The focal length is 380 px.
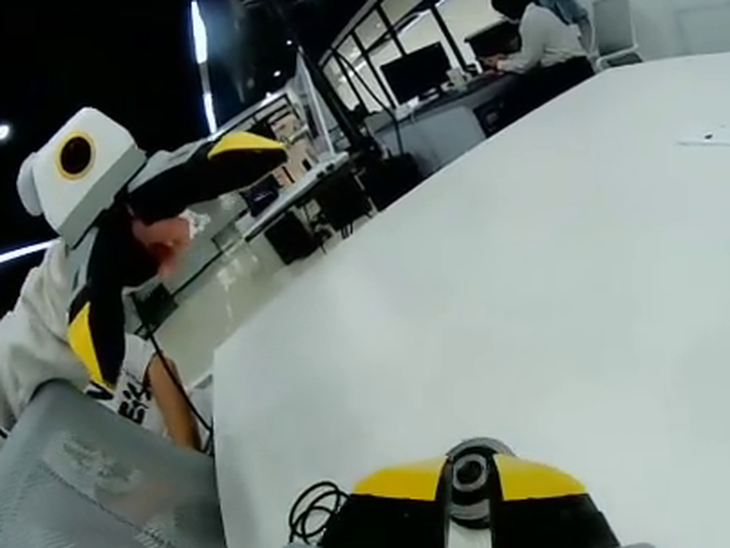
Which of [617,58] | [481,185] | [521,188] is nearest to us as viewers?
[521,188]

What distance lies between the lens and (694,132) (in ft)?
0.94

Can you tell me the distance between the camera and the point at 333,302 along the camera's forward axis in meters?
0.46

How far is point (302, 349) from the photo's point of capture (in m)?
0.40

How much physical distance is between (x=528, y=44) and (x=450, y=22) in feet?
8.37

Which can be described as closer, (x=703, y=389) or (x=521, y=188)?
(x=703, y=389)

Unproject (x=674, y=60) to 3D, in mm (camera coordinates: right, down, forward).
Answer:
(687, -524, 574)

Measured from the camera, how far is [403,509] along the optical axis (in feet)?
0.23

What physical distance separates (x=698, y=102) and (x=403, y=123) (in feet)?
7.61

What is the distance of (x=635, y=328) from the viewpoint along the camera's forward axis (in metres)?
0.17

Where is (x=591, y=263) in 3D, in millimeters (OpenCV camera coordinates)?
(161, -8, 239)

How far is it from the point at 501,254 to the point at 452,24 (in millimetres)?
4429

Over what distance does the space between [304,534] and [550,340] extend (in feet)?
0.64

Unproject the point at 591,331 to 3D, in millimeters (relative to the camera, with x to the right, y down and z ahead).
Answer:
(130, 34, 192)

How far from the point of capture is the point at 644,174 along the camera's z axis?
288 millimetres

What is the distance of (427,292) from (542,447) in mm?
205

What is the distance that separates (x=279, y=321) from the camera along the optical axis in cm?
51.8

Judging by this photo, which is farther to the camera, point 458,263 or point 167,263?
point 458,263

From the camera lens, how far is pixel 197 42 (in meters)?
2.95

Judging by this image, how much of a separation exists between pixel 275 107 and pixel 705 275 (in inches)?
245.18

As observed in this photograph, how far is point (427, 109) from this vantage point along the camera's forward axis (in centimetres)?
231.9

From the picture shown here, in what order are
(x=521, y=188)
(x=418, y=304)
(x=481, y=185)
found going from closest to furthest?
(x=418, y=304), (x=521, y=188), (x=481, y=185)

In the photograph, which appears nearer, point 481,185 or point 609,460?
point 609,460
